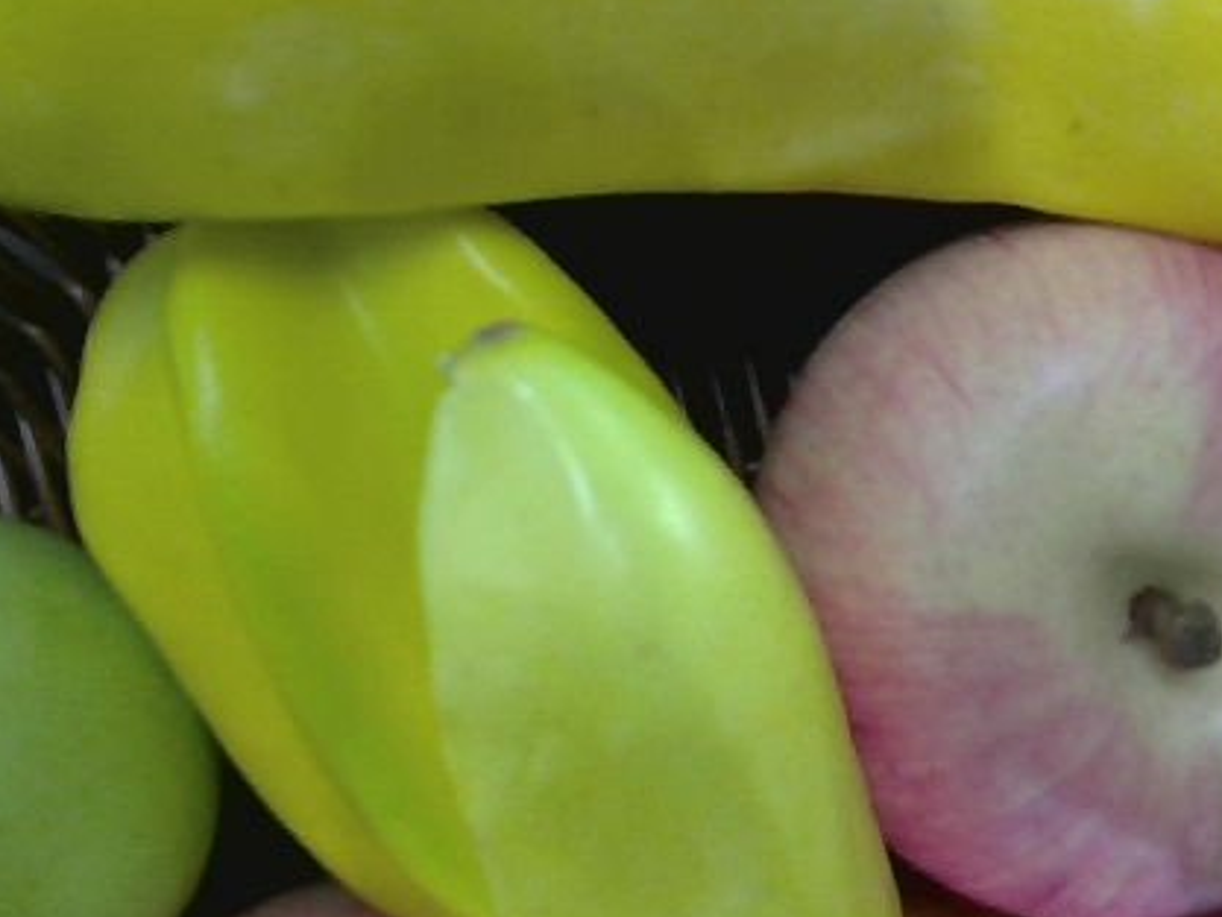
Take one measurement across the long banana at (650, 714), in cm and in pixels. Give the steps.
Actual size ≈ 3.5 cm
Opposite edges: (453, 773), (827, 662)
Size in pixels = √((827 - 453)² + (773 - 662)²) = 390 px
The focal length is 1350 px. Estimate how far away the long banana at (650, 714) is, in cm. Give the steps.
Depth = focal length · actual size / size in pixels = 1350 · 3.5 / 390 = 12.1 cm
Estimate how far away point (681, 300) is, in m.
0.181
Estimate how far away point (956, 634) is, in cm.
13.6
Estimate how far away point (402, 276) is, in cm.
13.4
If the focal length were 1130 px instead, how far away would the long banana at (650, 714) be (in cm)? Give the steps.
Depth = focal length · actual size / size in pixels = 1130 · 3.5 / 390 = 10.1 cm
